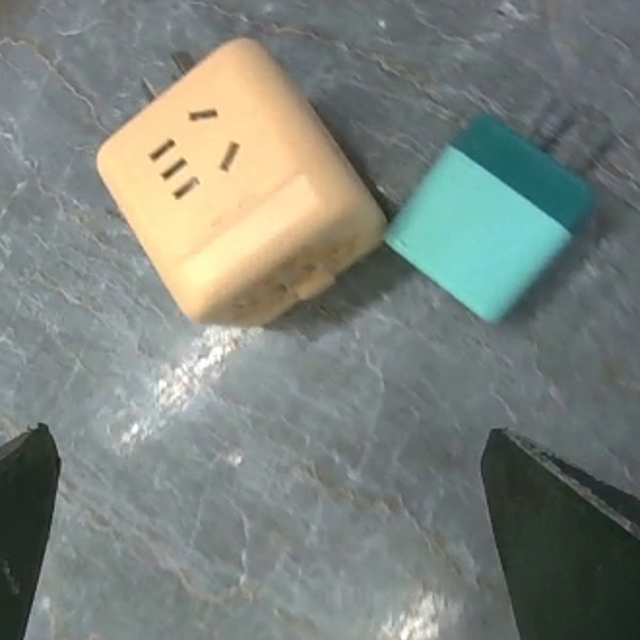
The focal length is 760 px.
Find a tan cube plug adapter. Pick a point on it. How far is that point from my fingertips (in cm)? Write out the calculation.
Where the fingertips would meet: at (269, 455), depth ≈ 14.9 cm
Tan cube plug adapter: at (247, 206), depth ≈ 19.3 cm
Ahead = object depth - fingertip depth = 19.3 - 14.9 = 4.4 cm
Right of the fingertips ≈ -0.6 cm
Down from the fingertips ≈ -5.7 cm
Total distance = √(ahead² + right² + down²) = √(4.4² + (-0.6)² + (-5.7)²) = 7.2 cm
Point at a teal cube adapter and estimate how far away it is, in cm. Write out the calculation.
Pixel: (497, 210)
Edge pixels: (443, 155), (563, 250)
Span in pixels = √((563 - 443)² + (250 - 155)²) = 153 px
True span ≈ 4.1 cm
Distance = focal length × true span / span in pixels = 760 × 4.1 / 153 = 20.4 cm
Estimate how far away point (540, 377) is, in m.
0.226
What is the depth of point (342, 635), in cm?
24.4
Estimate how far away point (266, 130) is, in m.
0.192
